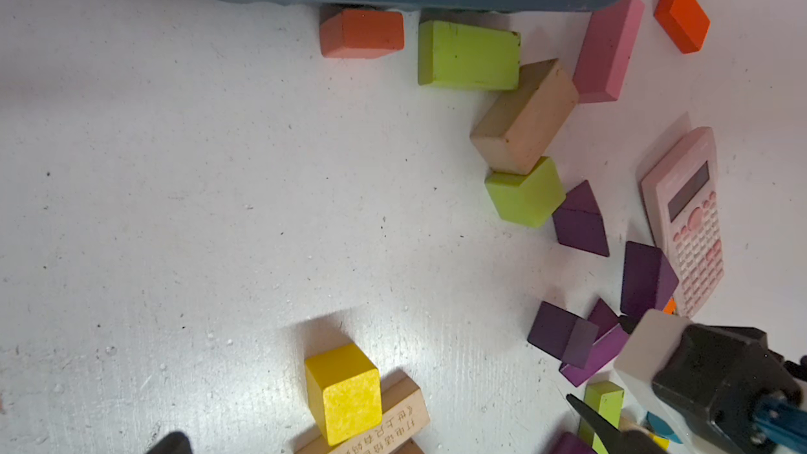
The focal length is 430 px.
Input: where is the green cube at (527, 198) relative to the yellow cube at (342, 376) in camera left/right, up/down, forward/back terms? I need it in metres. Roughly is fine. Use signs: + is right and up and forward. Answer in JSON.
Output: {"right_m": 0.10, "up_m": 0.08, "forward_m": 0.04}
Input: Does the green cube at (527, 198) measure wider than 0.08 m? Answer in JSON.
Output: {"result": false}
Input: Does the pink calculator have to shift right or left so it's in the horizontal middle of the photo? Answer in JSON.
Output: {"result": "left"}
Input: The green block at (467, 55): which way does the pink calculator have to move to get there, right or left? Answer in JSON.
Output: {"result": "left"}
